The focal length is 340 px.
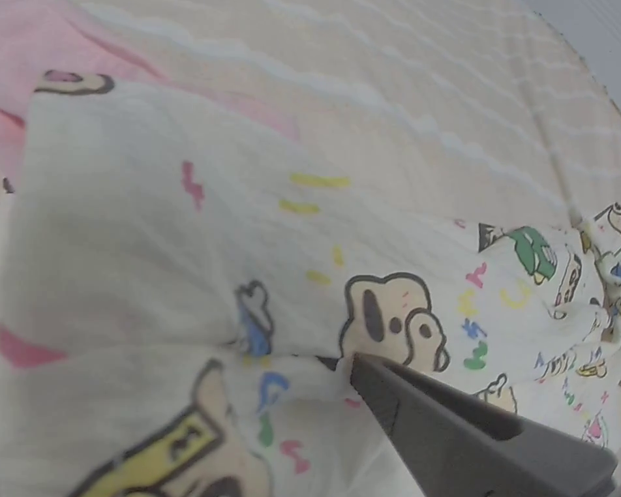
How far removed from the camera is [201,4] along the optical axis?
0.147 m

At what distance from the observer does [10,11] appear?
2.57 inches

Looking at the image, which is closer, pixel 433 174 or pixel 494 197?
pixel 433 174

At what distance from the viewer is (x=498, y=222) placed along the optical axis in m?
0.221

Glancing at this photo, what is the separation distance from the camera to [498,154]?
27.8cm

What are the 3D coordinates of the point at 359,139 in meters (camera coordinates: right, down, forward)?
(0.025, -0.052, 0.164)

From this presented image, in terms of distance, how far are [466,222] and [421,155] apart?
0.154 ft

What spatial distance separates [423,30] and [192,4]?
0.287 m

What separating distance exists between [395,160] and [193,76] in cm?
10.9

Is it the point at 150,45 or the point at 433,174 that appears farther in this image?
the point at 433,174

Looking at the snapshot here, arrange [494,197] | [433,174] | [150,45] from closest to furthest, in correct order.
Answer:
[150,45]
[433,174]
[494,197]

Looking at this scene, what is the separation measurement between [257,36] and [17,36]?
12.3cm

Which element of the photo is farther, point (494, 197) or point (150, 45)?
point (494, 197)

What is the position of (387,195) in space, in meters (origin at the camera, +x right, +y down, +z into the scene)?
(0.036, -0.024, 0.160)

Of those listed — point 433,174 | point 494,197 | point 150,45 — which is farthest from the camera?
point 494,197

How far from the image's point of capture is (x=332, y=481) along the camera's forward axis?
0.083m

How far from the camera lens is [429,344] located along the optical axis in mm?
113

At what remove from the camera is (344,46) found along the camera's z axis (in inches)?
8.09

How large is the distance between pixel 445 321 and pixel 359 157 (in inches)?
3.19

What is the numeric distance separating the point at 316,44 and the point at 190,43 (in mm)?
87

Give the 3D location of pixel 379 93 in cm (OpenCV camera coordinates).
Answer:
(4.7, -9.2, 19.9)

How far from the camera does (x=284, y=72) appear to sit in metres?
0.156

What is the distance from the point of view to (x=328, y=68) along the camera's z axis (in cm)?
18.0
